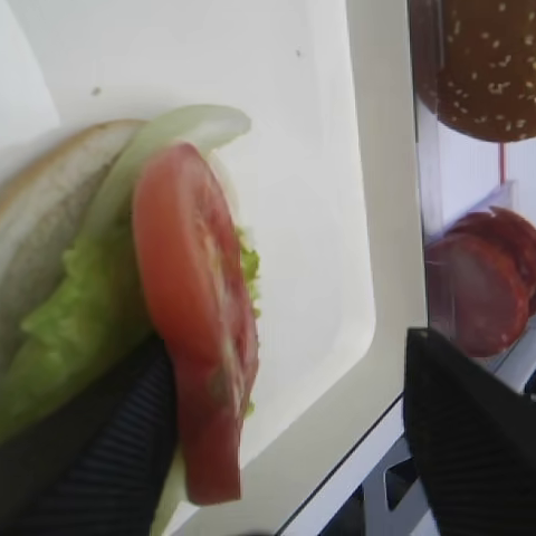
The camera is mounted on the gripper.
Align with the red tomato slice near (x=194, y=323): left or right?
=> left
